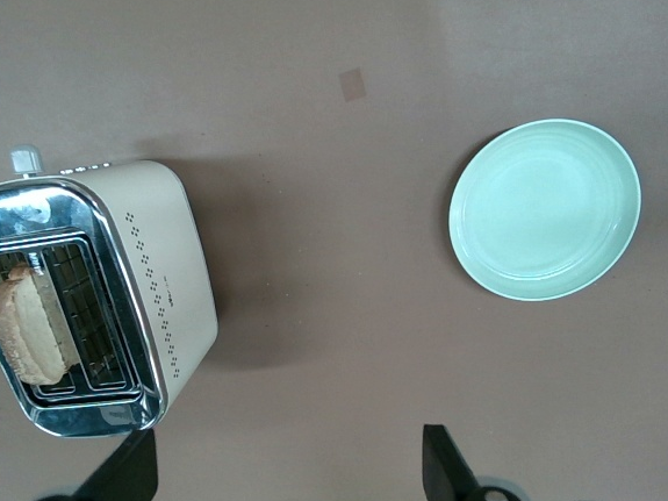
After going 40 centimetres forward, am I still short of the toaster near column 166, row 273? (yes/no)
No.
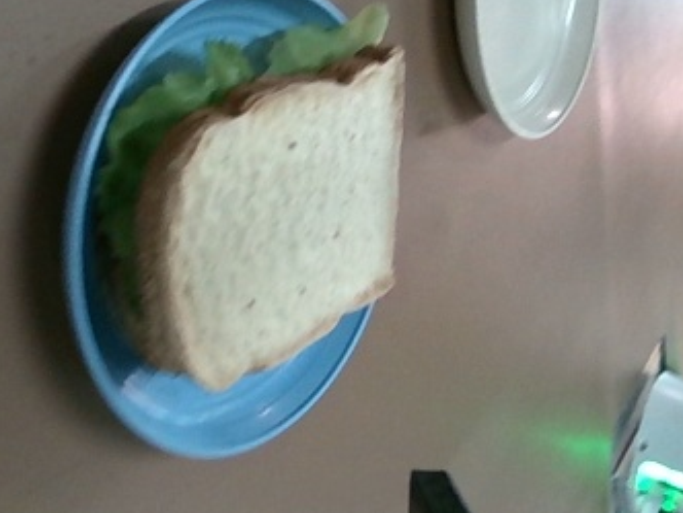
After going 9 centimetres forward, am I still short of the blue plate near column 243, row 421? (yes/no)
Yes.
